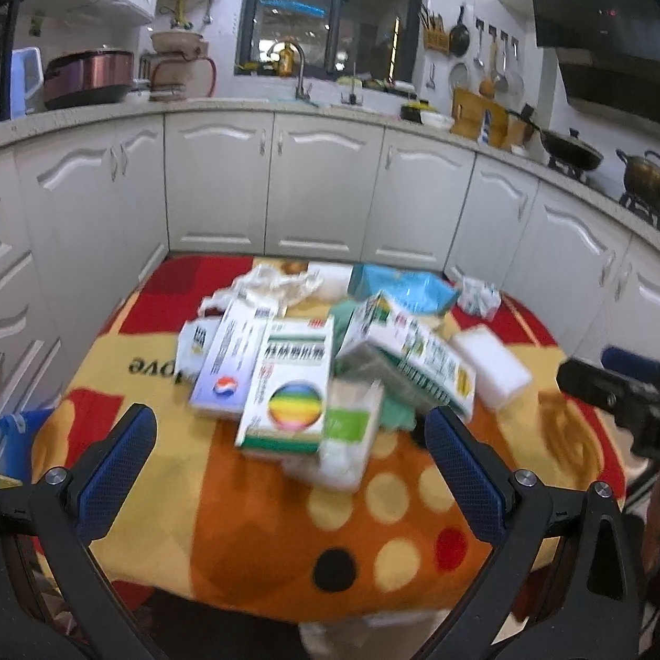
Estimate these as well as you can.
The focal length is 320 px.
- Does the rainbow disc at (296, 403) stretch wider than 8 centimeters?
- no
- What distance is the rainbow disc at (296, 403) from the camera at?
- 19.5 centimeters
